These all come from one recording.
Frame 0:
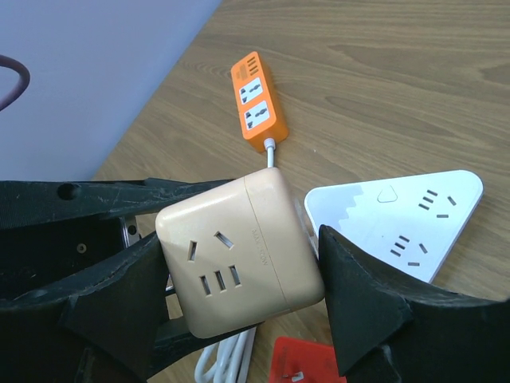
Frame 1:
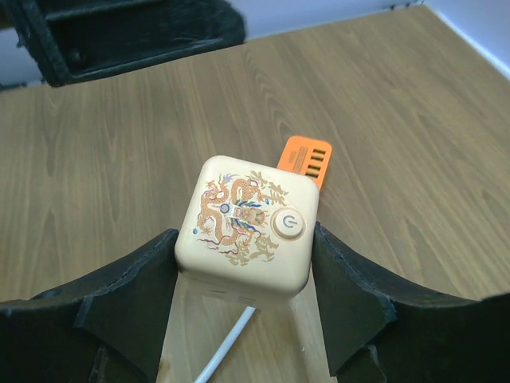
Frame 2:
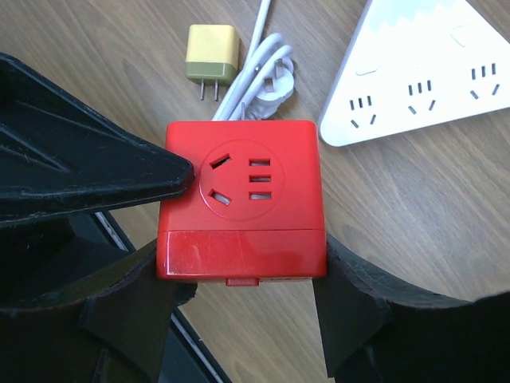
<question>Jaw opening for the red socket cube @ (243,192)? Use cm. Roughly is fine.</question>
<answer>6cm</answer>
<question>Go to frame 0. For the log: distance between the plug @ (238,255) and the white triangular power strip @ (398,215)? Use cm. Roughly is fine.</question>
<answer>17cm</answer>
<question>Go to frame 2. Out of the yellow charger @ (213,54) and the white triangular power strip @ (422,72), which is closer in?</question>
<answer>the white triangular power strip</answer>
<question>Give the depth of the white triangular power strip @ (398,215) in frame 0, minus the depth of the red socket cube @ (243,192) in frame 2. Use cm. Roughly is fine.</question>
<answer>13cm</answer>
